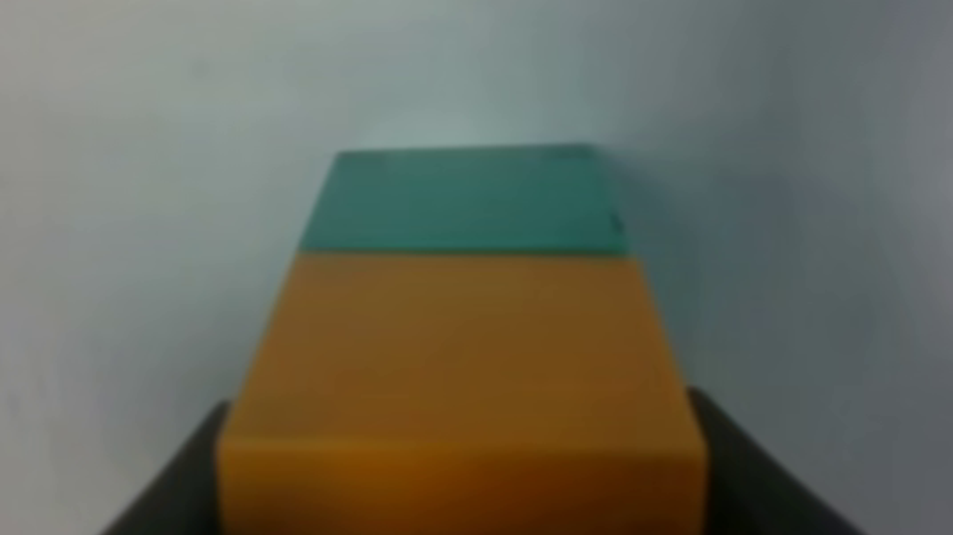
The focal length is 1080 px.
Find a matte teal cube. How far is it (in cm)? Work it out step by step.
Pixel: (464, 201)
Endpoints: (319, 196), (615, 201)
Apparent size = sqrt((615 - 319)^2 + (201 - 196)^2) = 296 px
True size ≈ 4.0 cm
Distance = focal length * true size / apparent size = 1080 * 4.0 / 296 = 14.6 cm
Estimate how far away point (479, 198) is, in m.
0.148
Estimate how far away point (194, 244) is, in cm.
16.8
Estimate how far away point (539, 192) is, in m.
0.149
